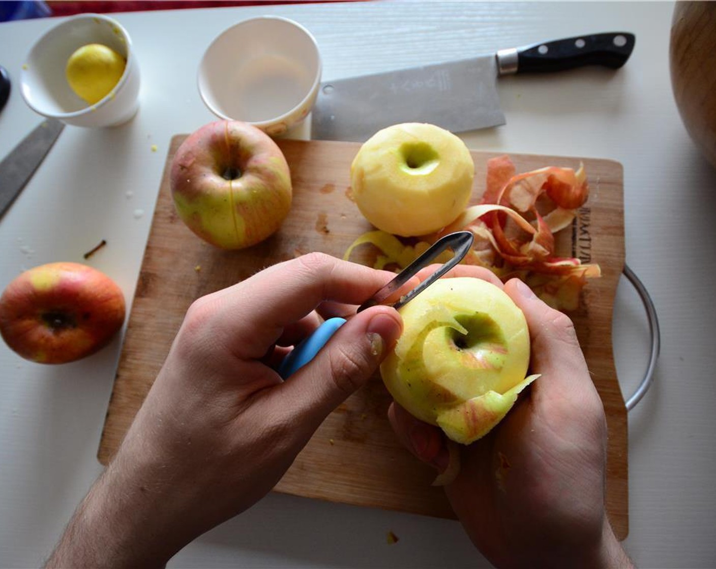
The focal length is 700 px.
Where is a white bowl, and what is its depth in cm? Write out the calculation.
Location: (262, 73)
Edge pixels: (199, 84), (319, 63)
Apparent span = √((319 − 199)² + (84 − 63)²) = 122 px
Real span ≈ 10.6 cm
Distance = focal length × real span ÷ apparent span = 700 × 10.6 ÷ 122 = 60.8 cm
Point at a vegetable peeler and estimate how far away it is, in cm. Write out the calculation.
Location: (381, 297)
Edge pixels: (278, 370), (471, 235)
Apparent span = √((471 − 278)² + (370 − 235)²) = 236 px
Real span ≈ 15.1 cm
Distance = focal length × real span ÷ apparent span = 700 × 15.1 ÷ 236 = 44.8 cm
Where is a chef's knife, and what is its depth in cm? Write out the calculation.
Location: (451, 89)
Edge pixels: (314, 120), (634, 40)
Apparent span = √((634 − 314)² + (120 − 40)²) = 330 px
Real span ≈ 28.5 cm
Distance = focal length × real span ÷ apparent span = 700 × 28.5 ÷ 330 = 60.5 cm
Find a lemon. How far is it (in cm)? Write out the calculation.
Location: (94, 71)
Edge pixels: (73, 91), (116, 52)
Apparent span = √((116 − 73)² + (91 − 52)²) = 58 px
Real span ≈ 4.9 cm
Distance = focal length × real span ÷ apparent span = 700 × 4.9 ÷ 58 = 59.1 cm
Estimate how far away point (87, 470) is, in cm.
56.0
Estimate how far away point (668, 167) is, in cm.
59.1
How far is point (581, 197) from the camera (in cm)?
54.6
